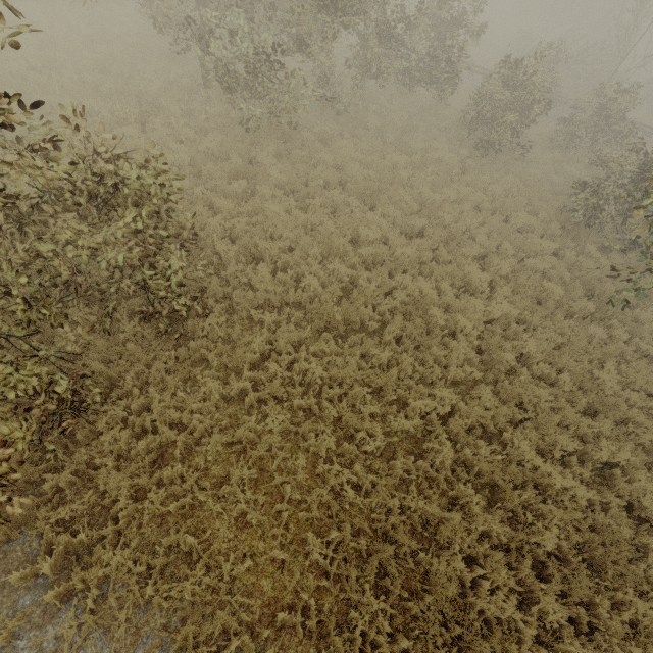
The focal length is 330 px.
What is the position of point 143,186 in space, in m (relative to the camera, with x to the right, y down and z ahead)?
(-3.00, -2.30, 5.36)

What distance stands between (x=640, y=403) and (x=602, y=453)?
92.7 inches

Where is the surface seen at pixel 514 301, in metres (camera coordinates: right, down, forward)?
(5.32, -0.71, 9.23)

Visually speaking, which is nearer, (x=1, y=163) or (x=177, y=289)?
(x=1, y=163)

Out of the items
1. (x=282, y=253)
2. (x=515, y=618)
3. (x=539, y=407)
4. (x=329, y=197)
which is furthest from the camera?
(x=329, y=197)

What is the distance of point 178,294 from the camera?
5.72 m

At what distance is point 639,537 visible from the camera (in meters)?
5.87

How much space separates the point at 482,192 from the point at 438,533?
1255 centimetres

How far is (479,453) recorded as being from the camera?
6.35 m

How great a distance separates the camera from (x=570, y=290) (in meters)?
9.62

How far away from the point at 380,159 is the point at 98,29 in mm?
14150

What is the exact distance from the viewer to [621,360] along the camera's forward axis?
328 inches

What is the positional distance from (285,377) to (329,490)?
2.25m

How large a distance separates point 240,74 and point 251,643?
13.6 metres

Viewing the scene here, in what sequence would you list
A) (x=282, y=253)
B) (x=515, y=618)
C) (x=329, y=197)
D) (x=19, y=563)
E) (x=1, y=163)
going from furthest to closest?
(x=329, y=197) > (x=282, y=253) > (x=515, y=618) > (x=19, y=563) > (x=1, y=163)

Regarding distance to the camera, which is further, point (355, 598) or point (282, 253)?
point (282, 253)

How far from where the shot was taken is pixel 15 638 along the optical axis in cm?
384

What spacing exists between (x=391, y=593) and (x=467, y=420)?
323 cm

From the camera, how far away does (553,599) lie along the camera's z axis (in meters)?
4.95

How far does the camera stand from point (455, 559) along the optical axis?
16.6ft

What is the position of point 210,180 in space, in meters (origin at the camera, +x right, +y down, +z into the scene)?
(-3.57, -4.51, 10.05)

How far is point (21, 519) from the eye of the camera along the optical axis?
4453 mm

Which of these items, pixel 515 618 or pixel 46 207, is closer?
pixel 46 207
